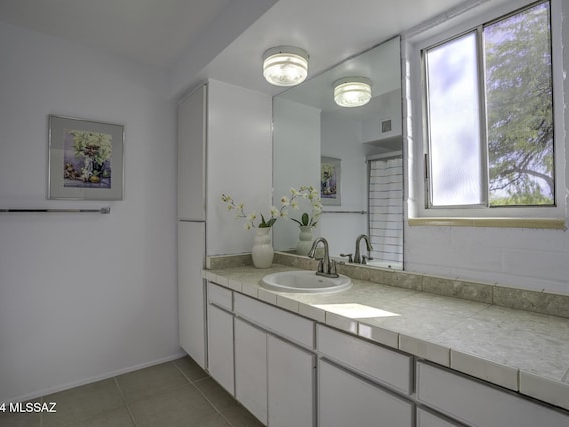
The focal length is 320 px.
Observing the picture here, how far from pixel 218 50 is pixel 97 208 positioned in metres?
1.41

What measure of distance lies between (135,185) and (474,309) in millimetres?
2336

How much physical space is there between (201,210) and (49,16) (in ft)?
4.78

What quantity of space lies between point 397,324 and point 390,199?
815 millimetres

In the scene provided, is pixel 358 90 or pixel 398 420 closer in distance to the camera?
pixel 398 420

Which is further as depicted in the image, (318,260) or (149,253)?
(149,253)

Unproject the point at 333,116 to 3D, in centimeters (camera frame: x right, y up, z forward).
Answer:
(33, 64, 208)

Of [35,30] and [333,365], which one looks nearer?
[333,365]

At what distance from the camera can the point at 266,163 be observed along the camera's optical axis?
248 centimetres

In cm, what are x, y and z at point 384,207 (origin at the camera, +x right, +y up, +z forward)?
(55, 3, 173)

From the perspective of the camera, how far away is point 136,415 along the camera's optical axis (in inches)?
74.9

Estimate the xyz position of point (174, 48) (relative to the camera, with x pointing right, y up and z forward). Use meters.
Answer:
(-0.78, 1.17, 2.24)

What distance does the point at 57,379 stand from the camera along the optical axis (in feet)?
7.05

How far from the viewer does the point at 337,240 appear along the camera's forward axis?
6.63 feet

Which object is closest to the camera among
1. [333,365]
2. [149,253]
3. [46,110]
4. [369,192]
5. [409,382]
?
[409,382]

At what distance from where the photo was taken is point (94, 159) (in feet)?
7.46

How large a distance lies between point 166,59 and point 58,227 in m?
1.44

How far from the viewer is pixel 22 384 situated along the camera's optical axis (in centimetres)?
204

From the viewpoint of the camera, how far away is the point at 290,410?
142 centimetres

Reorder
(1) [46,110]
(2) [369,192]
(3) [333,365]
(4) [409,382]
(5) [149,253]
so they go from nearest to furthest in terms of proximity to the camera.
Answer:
(4) [409,382] → (3) [333,365] → (2) [369,192] → (1) [46,110] → (5) [149,253]

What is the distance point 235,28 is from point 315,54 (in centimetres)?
47

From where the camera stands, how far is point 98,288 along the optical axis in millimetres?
2302

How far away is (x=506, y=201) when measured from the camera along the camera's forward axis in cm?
131
